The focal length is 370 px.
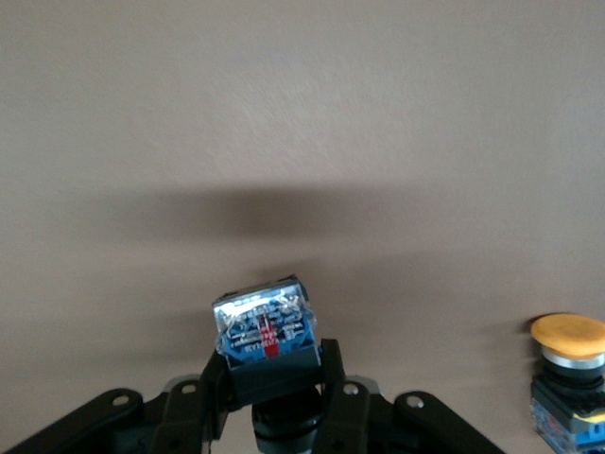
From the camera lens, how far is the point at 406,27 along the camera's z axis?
0.640 ft

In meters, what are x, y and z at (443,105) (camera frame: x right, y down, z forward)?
(0.077, -0.068, 0.202)

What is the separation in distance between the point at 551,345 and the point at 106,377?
0.265 meters

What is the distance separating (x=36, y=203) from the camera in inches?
8.12

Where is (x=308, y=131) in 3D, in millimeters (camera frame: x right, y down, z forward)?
(2, -54, 203)

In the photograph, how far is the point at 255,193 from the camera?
0.684ft

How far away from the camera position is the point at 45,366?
223mm

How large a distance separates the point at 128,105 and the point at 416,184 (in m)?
0.166

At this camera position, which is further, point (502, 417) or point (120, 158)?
point (502, 417)

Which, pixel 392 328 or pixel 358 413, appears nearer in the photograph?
pixel 358 413

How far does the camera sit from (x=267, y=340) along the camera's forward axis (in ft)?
0.442

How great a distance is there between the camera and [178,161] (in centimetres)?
20.4

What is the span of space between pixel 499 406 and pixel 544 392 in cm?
3.0

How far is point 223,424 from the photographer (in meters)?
0.138

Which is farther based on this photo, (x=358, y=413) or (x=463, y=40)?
(x=463, y=40)

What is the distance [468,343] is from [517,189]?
3.87 inches

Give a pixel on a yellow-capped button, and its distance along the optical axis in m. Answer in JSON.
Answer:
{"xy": [568, 364], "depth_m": 0.203}

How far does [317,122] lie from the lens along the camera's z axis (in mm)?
202
